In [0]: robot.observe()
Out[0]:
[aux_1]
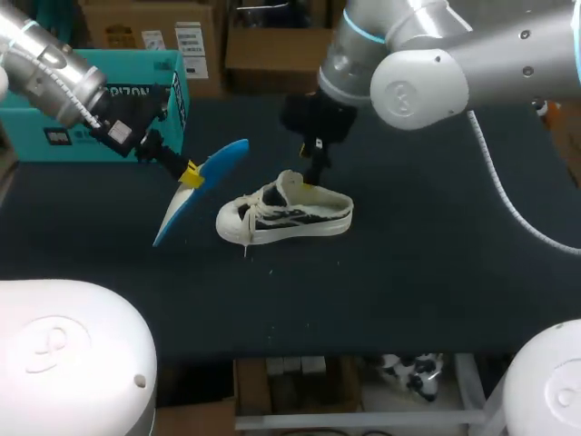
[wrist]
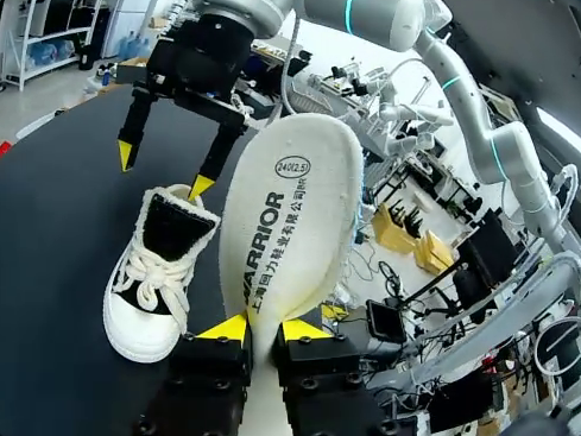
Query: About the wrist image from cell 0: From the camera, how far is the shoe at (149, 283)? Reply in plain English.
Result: The range from the camera to the shoe at (149, 283) is 0.21 metres.
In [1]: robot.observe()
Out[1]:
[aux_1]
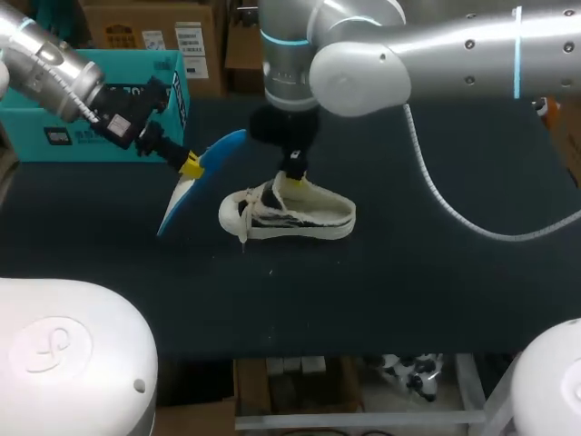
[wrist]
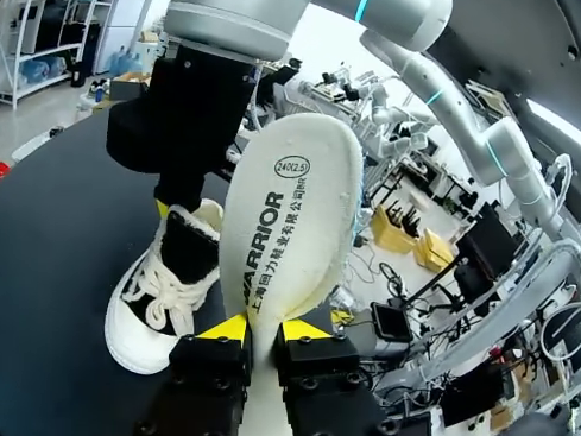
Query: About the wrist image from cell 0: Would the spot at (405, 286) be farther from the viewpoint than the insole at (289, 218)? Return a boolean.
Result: true
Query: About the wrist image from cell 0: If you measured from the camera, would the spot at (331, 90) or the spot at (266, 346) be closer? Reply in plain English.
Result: Of the spot at (331, 90) and the spot at (266, 346), the one in front from the camera's view is the spot at (266, 346).
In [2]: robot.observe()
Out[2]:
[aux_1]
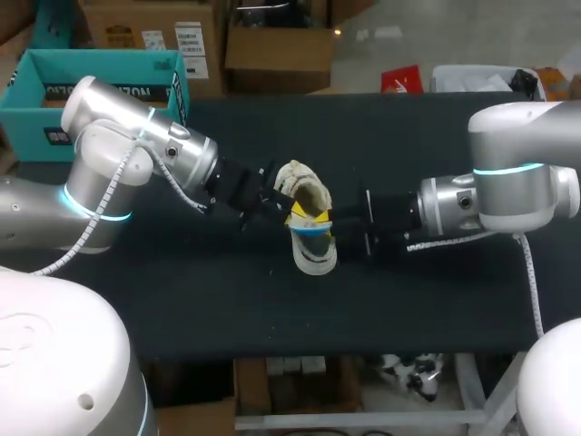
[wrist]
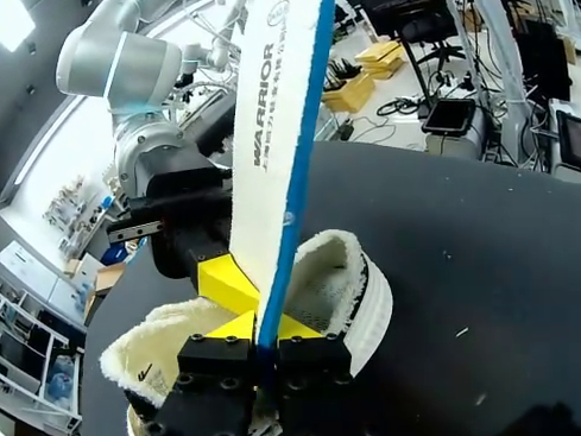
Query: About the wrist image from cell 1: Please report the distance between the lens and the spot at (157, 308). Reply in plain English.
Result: The depth of the spot at (157, 308) is 0.22 metres.
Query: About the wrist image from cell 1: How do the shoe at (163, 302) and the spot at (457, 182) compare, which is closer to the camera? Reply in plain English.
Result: In the comparison between the shoe at (163, 302) and the spot at (457, 182), the closer to the camera is the shoe at (163, 302).
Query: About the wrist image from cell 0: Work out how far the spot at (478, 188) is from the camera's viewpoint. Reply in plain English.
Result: Looking through the camera, the spot at (478, 188) is about 5.25 metres away.
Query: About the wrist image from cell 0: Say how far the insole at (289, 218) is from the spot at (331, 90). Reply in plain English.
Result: Straight-line distance, the insole at (289, 218) to the spot at (331, 90): 4.04 metres.
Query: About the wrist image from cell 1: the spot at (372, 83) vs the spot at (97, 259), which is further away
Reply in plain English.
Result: Measured from the camera, the farther of the spot at (372, 83) and the spot at (97, 259) is the spot at (372, 83).
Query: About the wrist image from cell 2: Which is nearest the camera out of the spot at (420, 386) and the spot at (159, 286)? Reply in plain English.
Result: Between the spot at (159, 286) and the spot at (420, 386), the nearer to the camera turns out to be the spot at (420, 386).
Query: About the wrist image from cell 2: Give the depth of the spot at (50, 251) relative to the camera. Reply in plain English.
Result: The spot at (50, 251) sits 2.92 metres from the camera.
